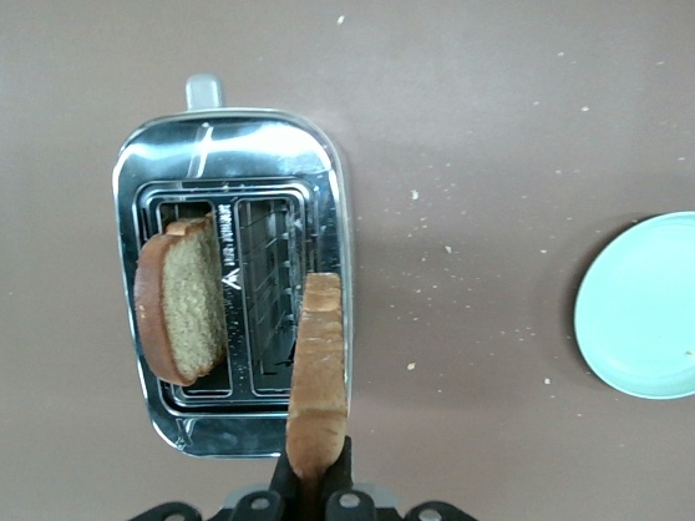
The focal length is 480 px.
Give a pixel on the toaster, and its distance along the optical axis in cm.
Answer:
(244,138), 30.1 cm

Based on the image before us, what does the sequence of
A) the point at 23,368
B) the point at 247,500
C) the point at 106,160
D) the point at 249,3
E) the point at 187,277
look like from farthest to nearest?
the point at 23,368, the point at 106,160, the point at 249,3, the point at 187,277, the point at 247,500

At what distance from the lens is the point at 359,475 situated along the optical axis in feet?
1.815

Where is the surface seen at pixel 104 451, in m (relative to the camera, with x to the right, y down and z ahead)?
(-0.287, 0.225, 0.555)

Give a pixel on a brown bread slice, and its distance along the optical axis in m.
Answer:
[318, 363], 0.158 m

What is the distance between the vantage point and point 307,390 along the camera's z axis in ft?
0.472

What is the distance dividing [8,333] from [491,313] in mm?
529

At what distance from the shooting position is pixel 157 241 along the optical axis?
0.975ft

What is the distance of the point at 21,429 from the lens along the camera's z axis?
1.807ft

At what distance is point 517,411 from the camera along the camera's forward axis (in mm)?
532

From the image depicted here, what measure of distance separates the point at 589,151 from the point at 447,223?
153mm

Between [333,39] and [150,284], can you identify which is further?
[333,39]

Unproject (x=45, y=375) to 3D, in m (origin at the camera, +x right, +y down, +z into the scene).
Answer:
(-0.342, 0.130, 0.536)

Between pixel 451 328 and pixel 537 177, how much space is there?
17.6 centimetres

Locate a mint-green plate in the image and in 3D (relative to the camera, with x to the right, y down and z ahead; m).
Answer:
(660,307), at (0.327, 0.049, 0.498)

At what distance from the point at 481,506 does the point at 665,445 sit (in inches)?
8.67

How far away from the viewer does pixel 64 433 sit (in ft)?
1.807

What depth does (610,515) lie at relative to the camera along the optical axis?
1.826 feet

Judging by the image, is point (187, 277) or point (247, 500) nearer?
point (247, 500)

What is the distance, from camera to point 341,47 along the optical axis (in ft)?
1.512
